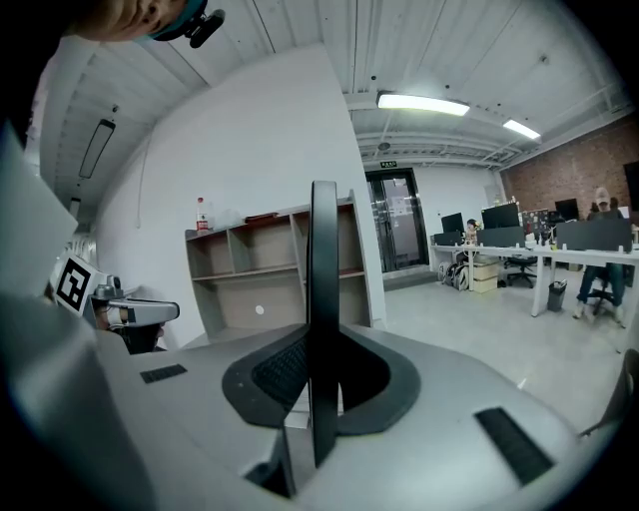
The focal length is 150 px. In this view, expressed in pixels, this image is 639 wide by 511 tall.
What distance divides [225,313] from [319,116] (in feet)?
4.234

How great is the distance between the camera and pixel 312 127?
2.258 feet

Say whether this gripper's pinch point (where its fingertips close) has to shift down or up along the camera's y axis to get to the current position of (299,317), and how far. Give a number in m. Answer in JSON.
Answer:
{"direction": "down", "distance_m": 0.290}

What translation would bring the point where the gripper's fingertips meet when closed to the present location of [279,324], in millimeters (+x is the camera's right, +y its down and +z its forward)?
(-226, 343, 644)

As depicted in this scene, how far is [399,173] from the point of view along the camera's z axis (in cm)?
344.2

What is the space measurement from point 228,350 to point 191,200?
3.812 feet

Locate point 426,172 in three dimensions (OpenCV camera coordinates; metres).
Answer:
(2.773, -2.114, 3.235)

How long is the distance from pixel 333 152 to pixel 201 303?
1083 millimetres

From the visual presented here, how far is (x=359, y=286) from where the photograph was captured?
27.59 inches

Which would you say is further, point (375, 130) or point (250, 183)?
point (375, 130)

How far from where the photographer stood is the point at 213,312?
2.429ft

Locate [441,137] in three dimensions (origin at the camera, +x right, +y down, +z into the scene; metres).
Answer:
(2.301, -2.207, 1.997)

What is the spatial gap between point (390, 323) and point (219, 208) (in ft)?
7.454

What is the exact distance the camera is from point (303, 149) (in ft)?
2.290

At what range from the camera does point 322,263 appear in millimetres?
95

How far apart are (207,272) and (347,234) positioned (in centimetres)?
83.3

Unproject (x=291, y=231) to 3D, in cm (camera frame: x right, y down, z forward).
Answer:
(-15.2, -10.2, 72.4)

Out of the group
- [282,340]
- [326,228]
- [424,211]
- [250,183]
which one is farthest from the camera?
[424,211]

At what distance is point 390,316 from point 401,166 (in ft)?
11.661

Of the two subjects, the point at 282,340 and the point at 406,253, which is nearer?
the point at 282,340

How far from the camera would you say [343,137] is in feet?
2.213

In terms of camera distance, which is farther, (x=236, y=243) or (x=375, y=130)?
(x=375, y=130)

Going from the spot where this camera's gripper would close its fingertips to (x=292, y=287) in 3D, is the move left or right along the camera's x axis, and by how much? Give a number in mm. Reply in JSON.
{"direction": "left", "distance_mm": 144}

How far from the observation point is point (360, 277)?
69.8 centimetres

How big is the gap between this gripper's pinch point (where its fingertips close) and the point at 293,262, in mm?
637

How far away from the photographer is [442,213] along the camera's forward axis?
3221 mm

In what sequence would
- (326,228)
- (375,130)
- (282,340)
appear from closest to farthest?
(282,340) < (326,228) < (375,130)
